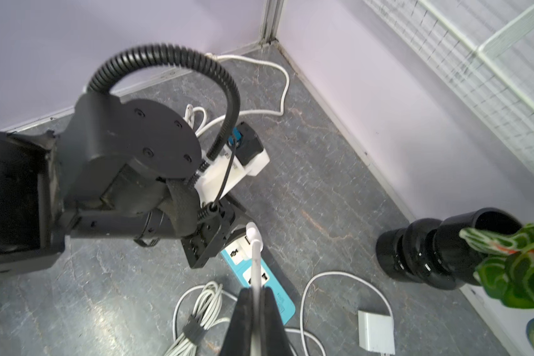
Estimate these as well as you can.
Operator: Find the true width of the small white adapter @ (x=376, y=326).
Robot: Approx. 5.4 cm.
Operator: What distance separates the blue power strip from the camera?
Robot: Approx. 33.2 cm.
